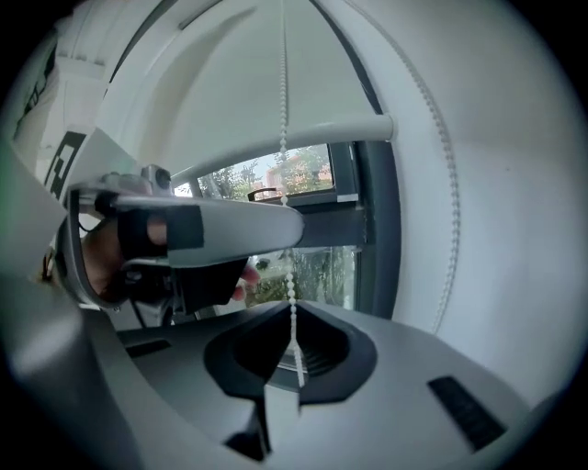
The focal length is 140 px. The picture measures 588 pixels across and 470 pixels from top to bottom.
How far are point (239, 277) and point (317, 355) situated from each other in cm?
8.2

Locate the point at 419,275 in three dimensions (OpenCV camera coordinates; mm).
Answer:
(134, 48, 116)

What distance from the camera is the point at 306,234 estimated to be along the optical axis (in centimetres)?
24.8

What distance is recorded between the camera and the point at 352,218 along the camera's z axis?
22.1 cm

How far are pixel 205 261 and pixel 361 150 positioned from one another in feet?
0.750

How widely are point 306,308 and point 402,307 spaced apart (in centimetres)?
15.9

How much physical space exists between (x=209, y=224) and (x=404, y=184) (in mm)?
193

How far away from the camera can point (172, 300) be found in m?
0.091

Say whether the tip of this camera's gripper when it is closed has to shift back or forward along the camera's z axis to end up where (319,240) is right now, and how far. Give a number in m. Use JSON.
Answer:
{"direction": "forward", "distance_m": 0.136}

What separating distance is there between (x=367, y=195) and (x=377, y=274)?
0.114 metres

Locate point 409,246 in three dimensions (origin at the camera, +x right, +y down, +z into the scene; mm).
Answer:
(138, 18, 139)

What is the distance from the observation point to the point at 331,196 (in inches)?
8.34

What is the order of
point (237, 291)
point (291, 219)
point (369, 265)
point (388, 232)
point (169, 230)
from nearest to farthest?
point (169, 230), point (291, 219), point (237, 291), point (388, 232), point (369, 265)

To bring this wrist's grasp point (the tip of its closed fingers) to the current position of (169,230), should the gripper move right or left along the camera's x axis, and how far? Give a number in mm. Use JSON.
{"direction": "left", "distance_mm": 45}

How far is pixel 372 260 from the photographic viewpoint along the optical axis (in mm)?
189

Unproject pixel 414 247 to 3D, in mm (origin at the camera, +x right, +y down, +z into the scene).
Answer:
(136, 18, 127)

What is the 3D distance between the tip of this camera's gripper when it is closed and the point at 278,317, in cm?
2.1

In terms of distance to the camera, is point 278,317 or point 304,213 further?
point 304,213

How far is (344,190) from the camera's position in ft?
0.664

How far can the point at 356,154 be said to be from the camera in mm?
195

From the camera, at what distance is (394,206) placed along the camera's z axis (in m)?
0.153

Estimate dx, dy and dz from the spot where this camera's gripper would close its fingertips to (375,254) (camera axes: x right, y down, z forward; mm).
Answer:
(117, -21, 66)

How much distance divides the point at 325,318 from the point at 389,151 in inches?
7.86

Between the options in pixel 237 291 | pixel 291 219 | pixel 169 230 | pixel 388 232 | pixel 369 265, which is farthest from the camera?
pixel 369 265

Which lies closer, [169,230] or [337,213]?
[169,230]

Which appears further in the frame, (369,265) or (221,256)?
(369,265)

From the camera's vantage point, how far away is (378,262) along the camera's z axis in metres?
0.169
